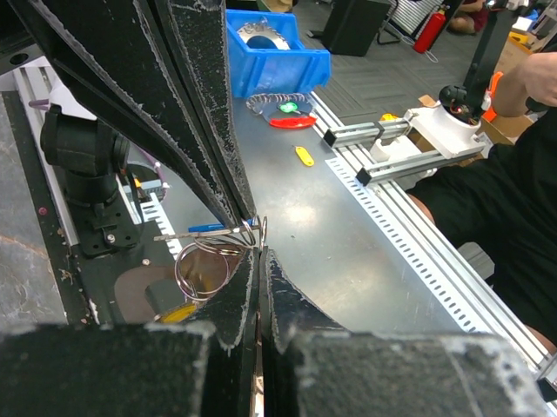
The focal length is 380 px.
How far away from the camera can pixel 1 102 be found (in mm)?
562

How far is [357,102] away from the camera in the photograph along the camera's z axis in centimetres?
267.5

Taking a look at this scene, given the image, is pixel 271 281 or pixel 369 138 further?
pixel 369 138

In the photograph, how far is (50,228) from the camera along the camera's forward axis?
18.16 inches

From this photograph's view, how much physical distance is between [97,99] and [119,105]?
0.064 feet

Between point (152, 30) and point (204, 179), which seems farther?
point (204, 179)

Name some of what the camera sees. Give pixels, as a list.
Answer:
- keyring (207, 265)

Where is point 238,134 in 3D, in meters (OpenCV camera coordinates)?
(-0.076, -0.139, 0.699)

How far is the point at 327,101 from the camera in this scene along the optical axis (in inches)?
100.59

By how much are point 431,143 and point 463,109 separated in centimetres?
9.7

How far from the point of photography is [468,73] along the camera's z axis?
2.693 ft

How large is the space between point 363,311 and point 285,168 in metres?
0.28

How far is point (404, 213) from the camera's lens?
2.346 feet

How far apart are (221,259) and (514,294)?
0.92 m

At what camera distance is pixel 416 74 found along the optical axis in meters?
3.38

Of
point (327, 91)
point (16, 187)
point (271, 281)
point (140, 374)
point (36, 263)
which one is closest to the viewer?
point (140, 374)

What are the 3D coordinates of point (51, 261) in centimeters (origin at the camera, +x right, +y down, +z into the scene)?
(-27.1, 6.3, 43.6)

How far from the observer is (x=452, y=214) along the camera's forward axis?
0.90 m
